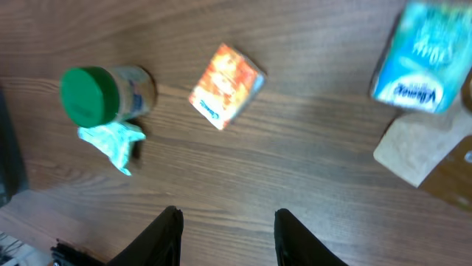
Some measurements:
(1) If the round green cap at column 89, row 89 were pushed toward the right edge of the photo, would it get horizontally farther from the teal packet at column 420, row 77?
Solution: no
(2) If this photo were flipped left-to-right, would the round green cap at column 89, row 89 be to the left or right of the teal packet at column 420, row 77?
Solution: right
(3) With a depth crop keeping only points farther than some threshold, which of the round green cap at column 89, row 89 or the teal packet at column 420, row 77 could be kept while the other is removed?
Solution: the round green cap
